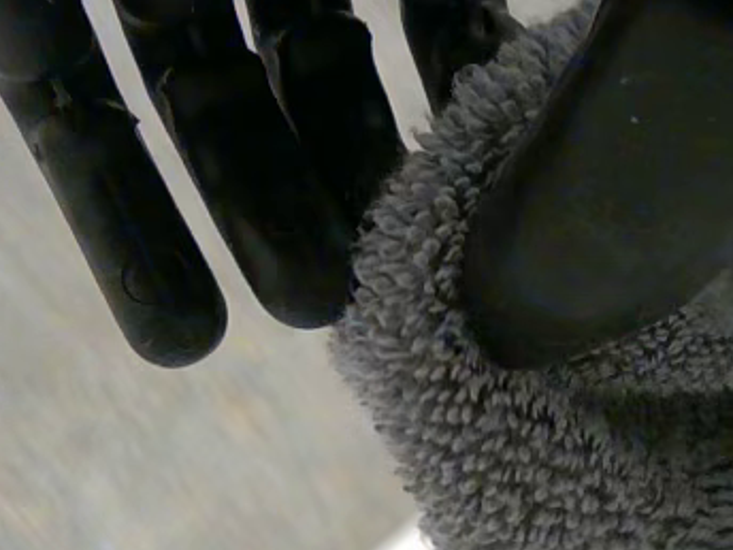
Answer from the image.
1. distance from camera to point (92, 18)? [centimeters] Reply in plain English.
Point (92, 18) sits 58.7 cm from the camera.
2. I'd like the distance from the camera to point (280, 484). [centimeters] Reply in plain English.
From where the picture was taken, point (280, 484) is about 61.0 cm away.
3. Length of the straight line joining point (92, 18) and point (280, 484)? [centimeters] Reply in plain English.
Point (280, 484) lies at a distance from point (92, 18) of about 34.8 cm.
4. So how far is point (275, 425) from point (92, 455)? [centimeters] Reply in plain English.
The segment joining point (275, 425) and point (92, 455) has a length of 12.8 cm.
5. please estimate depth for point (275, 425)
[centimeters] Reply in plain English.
The depth of point (275, 425) is 61.0 cm.
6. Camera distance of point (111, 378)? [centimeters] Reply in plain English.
The camera sees point (111, 378) at a depth of 58.7 cm.
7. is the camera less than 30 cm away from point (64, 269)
No
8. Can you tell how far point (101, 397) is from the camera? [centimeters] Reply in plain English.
The camera depth at point (101, 397) is 58.6 cm.
